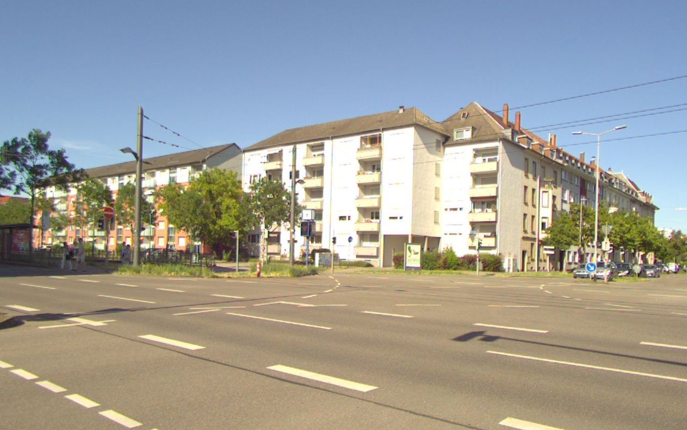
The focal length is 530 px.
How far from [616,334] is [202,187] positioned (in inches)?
2511

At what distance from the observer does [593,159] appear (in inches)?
1475

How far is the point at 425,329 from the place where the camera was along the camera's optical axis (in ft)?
32.8

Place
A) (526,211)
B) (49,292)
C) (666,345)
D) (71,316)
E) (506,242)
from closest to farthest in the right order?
1. (666,345)
2. (71,316)
3. (49,292)
4. (506,242)
5. (526,211)

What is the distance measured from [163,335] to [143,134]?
21491 mm

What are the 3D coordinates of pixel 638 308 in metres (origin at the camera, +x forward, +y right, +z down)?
(14.99, 7.98, 2.46)

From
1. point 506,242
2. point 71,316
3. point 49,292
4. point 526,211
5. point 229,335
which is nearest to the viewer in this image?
point 229,335

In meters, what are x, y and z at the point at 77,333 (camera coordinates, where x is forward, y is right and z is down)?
(8.07, -4.22, 1.81)

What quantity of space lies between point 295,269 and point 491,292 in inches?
571

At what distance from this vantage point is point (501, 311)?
13.3 m

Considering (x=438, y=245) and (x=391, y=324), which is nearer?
(x=391, y=324)

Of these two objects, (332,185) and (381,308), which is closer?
(381,308)

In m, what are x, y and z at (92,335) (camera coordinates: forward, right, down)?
(8.00, -3.94, 1.80)

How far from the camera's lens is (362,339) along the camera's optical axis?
8.61 meters

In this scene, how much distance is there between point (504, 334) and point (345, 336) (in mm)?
2856

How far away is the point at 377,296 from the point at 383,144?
148ft

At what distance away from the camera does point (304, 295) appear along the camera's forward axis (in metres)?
15.9

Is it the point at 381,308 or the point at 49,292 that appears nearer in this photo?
the point at 381,308

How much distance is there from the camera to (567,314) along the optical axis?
13.1 metres

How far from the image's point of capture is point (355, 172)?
202 ft

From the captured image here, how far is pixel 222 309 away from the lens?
1183cm

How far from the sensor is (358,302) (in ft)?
48.0

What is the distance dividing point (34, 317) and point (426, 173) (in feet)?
177
